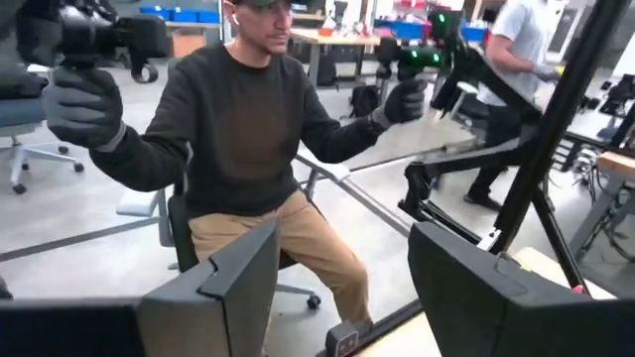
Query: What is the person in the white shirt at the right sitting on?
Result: The person in the white shirt is standing, not sitting.
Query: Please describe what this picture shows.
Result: A man in a cap, dark sweater and grey gloves sits in a workshop-like room holding a device in each hand, with dark gripper jaws in the foreground and another person behind him.
Query: How far is the seated person @ column 248, row 129 from me, looking through this camera in meters?
Result: 0.88
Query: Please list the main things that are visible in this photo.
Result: Two people, gripper jaws, handheld devices, chairs, tables, blue bins
